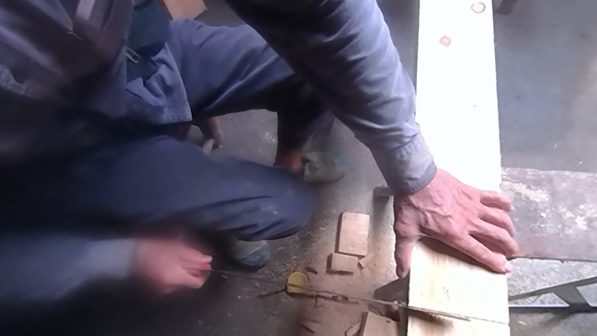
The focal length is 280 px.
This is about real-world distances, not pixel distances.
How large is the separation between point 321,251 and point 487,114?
0.57 m

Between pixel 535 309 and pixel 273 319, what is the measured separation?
0.76 meters

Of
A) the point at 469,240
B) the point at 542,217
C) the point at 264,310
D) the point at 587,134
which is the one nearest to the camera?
the point at 469,240

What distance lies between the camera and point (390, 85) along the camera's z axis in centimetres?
29.4

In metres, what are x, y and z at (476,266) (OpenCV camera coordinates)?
(0.232, 0.129, 0.361)

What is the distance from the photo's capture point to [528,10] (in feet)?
3.98

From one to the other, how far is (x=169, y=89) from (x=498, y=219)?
1.699 feet

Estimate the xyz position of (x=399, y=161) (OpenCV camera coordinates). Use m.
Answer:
(0.122, -0.008, 0.335)

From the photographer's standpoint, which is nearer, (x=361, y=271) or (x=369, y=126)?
(x=369, y=126)

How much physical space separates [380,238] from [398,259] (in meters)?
0.51

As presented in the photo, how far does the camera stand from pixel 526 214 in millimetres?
405

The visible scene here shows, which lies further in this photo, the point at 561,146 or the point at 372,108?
the point at 561,146

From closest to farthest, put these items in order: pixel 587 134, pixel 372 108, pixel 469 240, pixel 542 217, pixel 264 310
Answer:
pixel 372 108, pixel 469 240, pixel 542 217, pixel 264 310, pixel 587 134

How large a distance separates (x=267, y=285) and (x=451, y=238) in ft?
1.94

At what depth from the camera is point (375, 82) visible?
287 mm

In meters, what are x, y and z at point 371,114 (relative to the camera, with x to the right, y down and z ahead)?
(0.081, -0.060, 0.310)

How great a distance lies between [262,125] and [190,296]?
55.5 cm

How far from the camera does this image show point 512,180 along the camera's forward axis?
1.379ft

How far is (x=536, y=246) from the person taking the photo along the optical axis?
390 millimetres

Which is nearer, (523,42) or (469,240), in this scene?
(469,240)

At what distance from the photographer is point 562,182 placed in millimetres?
422

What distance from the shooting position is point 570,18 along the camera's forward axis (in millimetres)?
1156

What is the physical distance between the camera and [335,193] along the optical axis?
2.967 feet
